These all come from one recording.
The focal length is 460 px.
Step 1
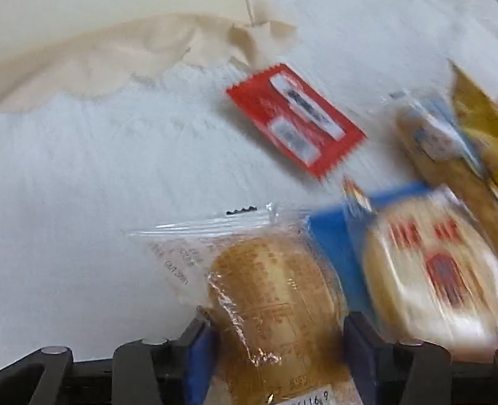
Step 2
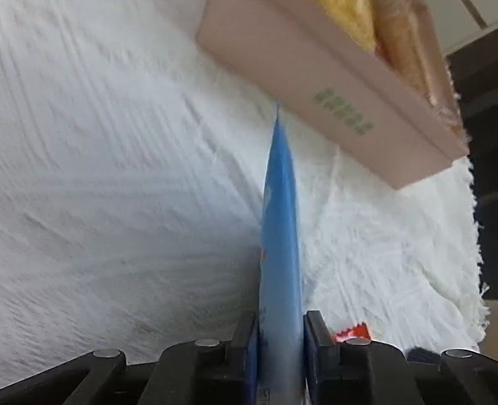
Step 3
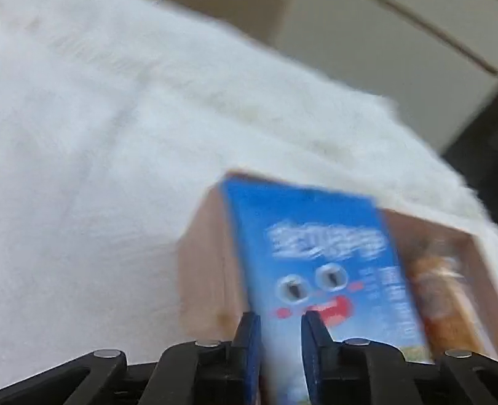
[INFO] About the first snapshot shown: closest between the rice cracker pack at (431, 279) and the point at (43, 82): the rice cracker pack at (431, 279)
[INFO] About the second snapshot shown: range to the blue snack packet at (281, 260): 0.140m
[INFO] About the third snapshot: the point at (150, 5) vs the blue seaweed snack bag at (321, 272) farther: the point at (150, 5)
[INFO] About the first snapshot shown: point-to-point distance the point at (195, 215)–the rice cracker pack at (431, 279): 0.110m
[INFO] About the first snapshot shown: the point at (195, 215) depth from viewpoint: 0.212m
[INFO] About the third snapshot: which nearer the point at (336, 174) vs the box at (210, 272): the box at (210, 272)
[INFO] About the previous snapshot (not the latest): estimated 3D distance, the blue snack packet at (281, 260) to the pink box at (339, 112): 0.171m
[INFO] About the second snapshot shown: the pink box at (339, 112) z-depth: 0.287m
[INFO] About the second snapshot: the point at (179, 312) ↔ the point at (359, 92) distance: 0.172m
